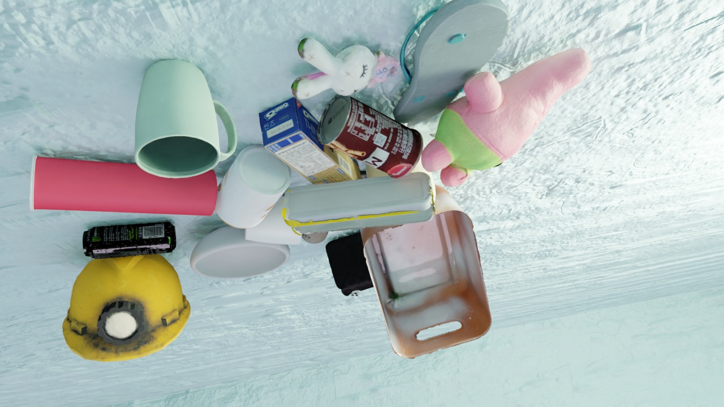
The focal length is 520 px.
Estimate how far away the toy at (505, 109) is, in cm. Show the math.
Endpoints: (572, 48), (447, 186)
Actual span ~ 23.5 cm
Apparent span = sqrt((572 - 447)**2 + (186 - 48)**2) = 186 px
Depth = focal length * actual span / apparent span = 520 * 23.5 / 186 = 65.7 cm
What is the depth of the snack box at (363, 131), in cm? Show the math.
Endpoints: (323, 112), (420, 158)
Actual span ~ 13.8 cm
Apparent span = sqrt((420 - 323)**2 + (158 - 112)**2) = 107 px
Depth = focal length * actual span / apparent span = 520 * 13.8 / 107 = 67.1 cm
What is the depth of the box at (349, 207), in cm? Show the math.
Endpoints: (283, 213), (433, 195)
Actual span ~ 21.0 cm
Apparent span = sqrt((433 - 283)**2 + (213 - 195)**2) = 151 px
Depth = focal length * actual span / apparent span = 520 * 21.0 / 151 = 72.3 cm
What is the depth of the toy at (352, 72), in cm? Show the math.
Endpoints: (298, 52), (399, 67)
Actual span ~ 11.5 cm
Apparent span = sqrt((399 - 298)**2 + (67 - 52)**2) = 102 px
Depth = focal length * actual span / apparent span = 520 * 11.5 / 102 = 58.6 cm
